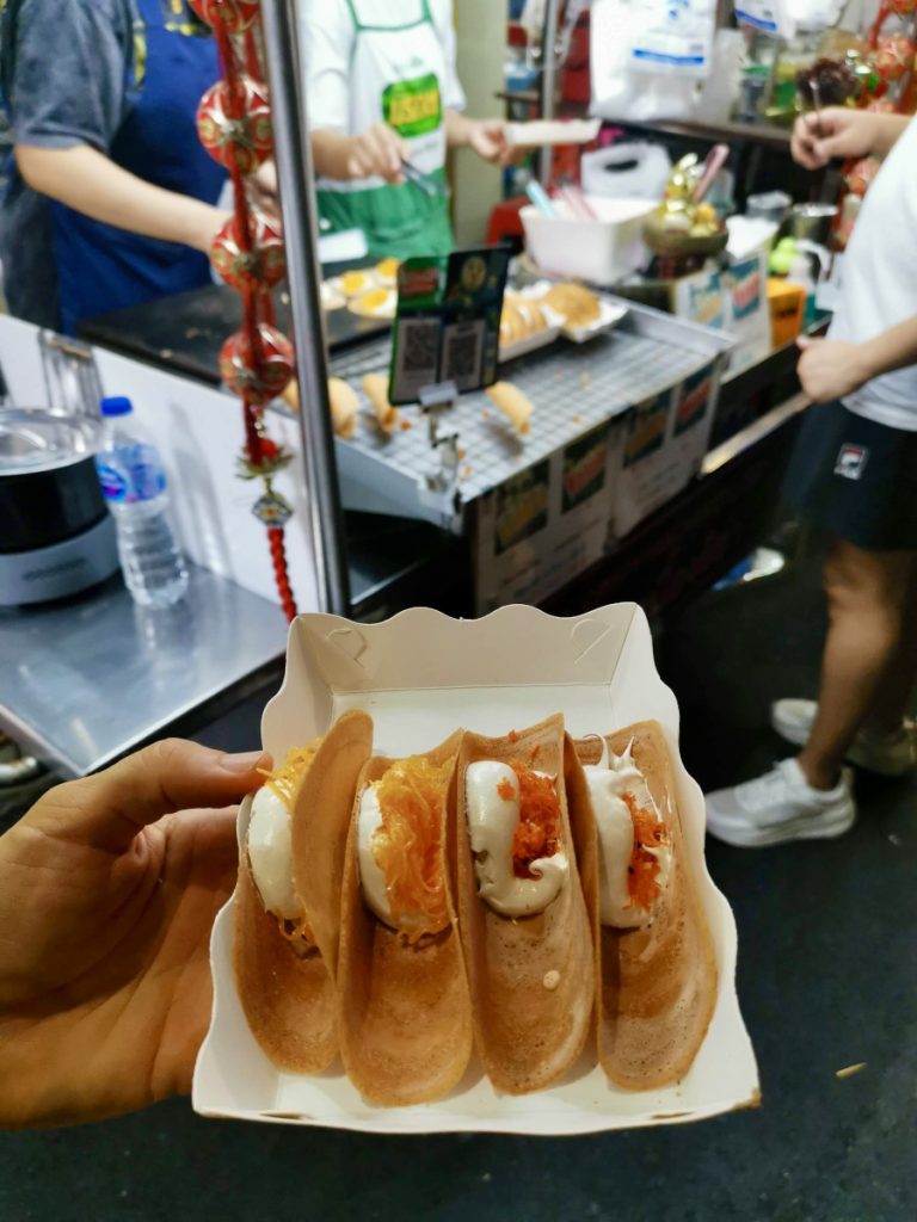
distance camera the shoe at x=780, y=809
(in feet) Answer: 5.4 ft
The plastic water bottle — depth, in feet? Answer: 3.8 ft
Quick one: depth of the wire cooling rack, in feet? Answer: 4.7 ft
